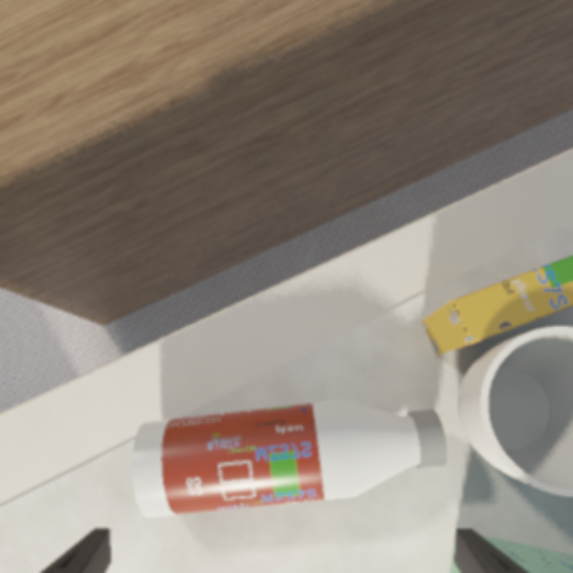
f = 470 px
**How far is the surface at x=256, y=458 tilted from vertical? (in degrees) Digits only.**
86

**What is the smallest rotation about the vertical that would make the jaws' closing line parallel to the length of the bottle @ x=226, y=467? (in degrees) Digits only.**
6

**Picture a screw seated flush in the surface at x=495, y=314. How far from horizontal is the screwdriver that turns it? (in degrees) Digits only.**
90

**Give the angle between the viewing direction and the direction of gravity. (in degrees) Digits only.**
14

